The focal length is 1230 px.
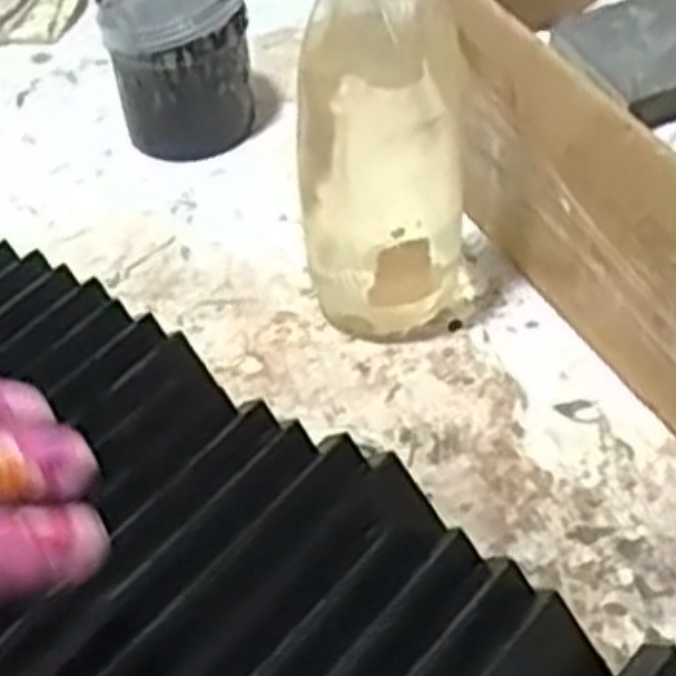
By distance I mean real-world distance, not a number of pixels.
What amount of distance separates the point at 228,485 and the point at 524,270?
8.82 inches

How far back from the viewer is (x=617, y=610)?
0.491 m

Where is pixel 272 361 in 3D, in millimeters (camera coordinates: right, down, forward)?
(-33, 12, 604)

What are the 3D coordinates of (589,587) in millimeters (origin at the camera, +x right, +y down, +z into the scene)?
(101, 101, 499)

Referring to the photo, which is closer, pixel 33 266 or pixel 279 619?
pixel 279 619

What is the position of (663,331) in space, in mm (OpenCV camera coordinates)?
(136, -2, 529)

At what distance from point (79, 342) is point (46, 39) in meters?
0.384

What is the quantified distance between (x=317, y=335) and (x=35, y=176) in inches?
9.06

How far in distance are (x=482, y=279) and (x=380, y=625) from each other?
9.91 inches

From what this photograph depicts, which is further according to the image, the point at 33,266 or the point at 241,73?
the point at 241,73

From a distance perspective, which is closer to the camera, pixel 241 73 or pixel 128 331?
pixel 128 331

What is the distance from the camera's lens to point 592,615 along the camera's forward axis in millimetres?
490

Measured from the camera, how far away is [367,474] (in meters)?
0.483

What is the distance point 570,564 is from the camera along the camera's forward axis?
50.9 centimetres

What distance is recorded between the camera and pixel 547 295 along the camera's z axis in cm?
62.6

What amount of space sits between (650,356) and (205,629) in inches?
9.20

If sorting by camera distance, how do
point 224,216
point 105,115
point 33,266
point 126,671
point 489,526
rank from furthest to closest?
point 105,115 → point 224,216 → point 33,266 → point 489,526 → point 126,671

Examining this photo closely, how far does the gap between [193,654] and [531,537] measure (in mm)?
162

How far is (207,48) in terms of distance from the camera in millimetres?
686

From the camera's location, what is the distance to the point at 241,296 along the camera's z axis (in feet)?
2.109

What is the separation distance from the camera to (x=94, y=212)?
70.3 centimetres

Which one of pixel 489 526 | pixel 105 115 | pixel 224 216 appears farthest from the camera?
pixel 105 115

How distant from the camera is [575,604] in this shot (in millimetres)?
495
